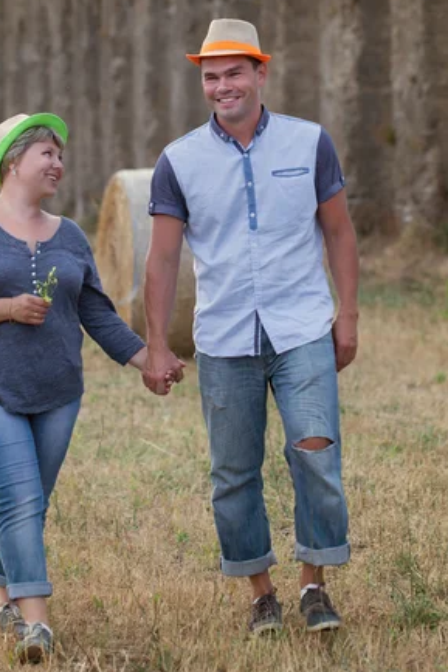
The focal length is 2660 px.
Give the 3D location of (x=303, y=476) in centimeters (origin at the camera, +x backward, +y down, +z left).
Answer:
(-840, 44, -25)

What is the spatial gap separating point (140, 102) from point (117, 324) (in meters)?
39.9

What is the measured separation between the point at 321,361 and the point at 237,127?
0.79 m

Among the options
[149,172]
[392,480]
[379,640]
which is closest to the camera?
[379,640]

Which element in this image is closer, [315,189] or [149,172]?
[315,189]

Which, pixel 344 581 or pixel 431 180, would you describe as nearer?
pixel 344 581

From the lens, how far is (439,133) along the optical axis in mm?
29573

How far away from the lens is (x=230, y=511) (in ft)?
28.1

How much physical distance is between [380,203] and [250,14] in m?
7.07

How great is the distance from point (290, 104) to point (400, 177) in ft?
19.7

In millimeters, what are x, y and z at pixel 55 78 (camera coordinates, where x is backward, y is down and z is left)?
(-59648, -5782, 3785)

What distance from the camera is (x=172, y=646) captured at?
26.9 ft

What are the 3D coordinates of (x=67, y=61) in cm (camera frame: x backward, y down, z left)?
(-5877, -607, 346)

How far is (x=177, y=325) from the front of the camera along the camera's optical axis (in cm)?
1896

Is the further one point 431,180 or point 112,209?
point 431,180

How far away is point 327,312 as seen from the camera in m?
8.48

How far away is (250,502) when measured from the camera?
8.58 meters

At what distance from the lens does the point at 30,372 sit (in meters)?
8.48

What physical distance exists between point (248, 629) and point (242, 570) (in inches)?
8.0

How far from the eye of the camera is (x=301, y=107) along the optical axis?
36535 mm

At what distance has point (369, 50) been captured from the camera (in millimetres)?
32255

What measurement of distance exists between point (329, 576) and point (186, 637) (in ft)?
4.40

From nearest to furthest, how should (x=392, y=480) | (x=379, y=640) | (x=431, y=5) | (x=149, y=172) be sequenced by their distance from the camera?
(x=379, y=640), (x=392, y=480), (x=149, y=172), (x=431, y=5)
